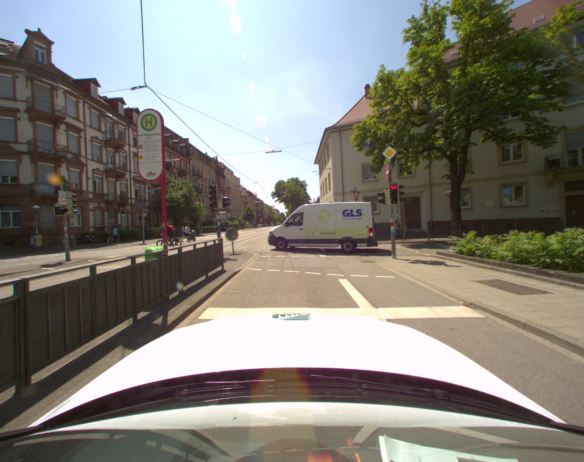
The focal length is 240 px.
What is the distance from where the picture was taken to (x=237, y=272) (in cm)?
756

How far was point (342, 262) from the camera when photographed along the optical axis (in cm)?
939

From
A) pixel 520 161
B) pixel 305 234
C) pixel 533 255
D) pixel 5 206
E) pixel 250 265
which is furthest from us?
pixel 5 206

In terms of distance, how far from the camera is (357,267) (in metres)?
8.36

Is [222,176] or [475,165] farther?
[222,176]

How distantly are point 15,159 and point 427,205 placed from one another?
116 ft

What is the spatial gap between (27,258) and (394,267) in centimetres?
2024

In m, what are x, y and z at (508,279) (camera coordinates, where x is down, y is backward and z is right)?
(1.14, -5.86, 5.22)

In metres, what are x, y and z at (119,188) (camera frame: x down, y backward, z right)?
(-5.30, -29.75, -22.02)

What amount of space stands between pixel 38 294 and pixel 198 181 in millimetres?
53246

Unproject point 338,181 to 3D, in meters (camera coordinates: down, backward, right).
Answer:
(-4.76, -23.03, 4.51)

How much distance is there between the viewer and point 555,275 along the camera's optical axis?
537cm

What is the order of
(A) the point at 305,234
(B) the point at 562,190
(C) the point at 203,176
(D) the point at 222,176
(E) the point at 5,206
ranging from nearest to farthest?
(A) the point at 305,234
(B) the point at 562,190
(E) the point at 5,206
(C) the point at 203,176
(D) the point at 222,176

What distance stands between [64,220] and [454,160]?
33.3 metres

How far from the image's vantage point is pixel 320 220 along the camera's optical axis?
491 inches

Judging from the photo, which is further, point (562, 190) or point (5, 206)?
point (5, 206)

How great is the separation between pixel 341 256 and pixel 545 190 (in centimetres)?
1577

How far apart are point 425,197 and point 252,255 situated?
53.5 ft

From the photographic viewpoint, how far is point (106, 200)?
2772 cm

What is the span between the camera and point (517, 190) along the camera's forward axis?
679 inches

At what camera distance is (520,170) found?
656 inches

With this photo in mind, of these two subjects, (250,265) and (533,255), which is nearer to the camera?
(533,255)

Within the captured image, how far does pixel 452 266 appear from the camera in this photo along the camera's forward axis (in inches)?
306
